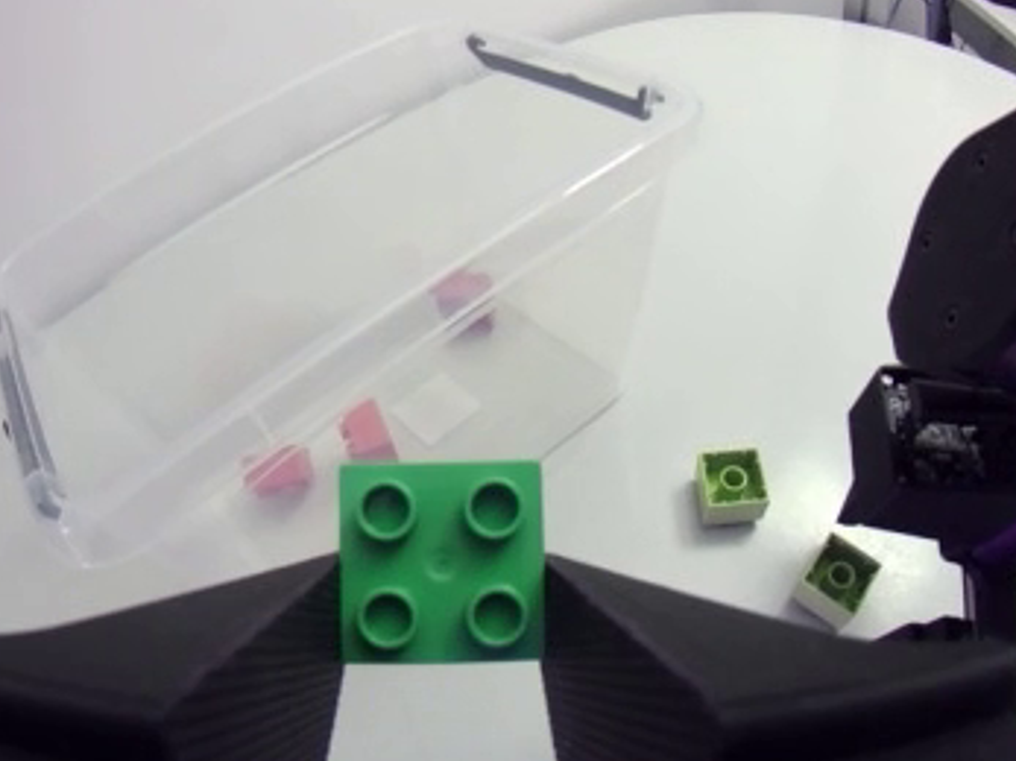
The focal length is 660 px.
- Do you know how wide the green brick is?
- 3 cm.
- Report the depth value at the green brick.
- 10 cm.
